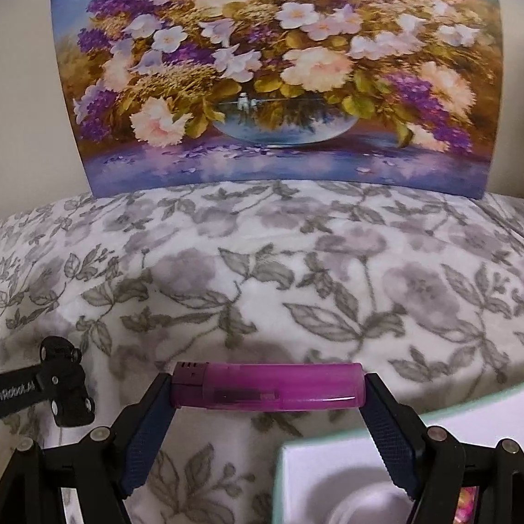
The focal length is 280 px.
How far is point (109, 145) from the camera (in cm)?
30.9
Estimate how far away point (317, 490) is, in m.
0.139
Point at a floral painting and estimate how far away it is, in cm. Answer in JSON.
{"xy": [186, 85], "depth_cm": 25.0}
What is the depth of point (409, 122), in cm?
24.7
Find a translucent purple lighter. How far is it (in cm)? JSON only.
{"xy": [265, 388], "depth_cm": 10.7}
